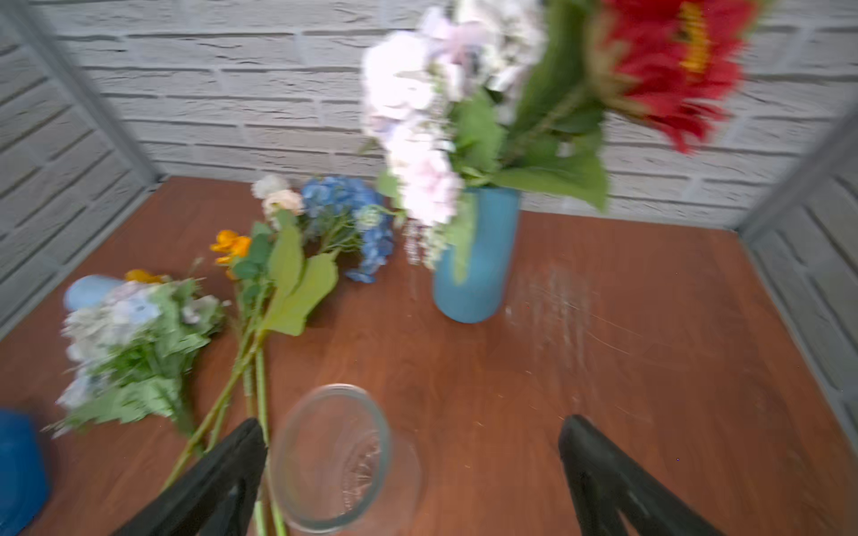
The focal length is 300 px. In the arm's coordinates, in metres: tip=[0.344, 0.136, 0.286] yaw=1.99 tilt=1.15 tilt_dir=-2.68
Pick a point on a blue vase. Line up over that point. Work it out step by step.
Blue vase: pixel (469, 302)
Spot straight below the gripper: (433, 493)
Offset right in the image ≈ 0.056 m
Offset up in the image ≈ 0.181 m
Image right, in the arm's axes = (cos(yaw), sin(yaw)) = (cos(1.99), sin(1.99)) = (-0.407, 0.913)
Image up, in the arm's axes = (-sin(yaw), cos(yaw)) = (-0.913, -0.407)
Move = offset right * image right + offset up * image up = 0.056 * (-0.407, 0.913) + 0.181 * (-0.913, -0.407) = (-0.188, -0.023) m
New position = tip + move = (0.344, 0.136) + (-0.188, -0.023) = (0.156, 0.113) m
Distance to move = sqrt((-0.188)^2 + (-0.023)^2) = 0.189 m
Lined up to begin with (within 0.02 m)? 0.189 >= 0.02, so no
